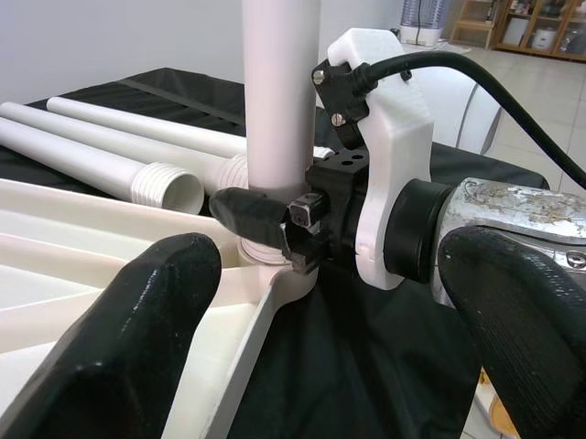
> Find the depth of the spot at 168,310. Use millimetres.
69
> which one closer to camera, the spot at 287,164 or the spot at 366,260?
spot at 366,260
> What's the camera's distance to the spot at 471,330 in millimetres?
89
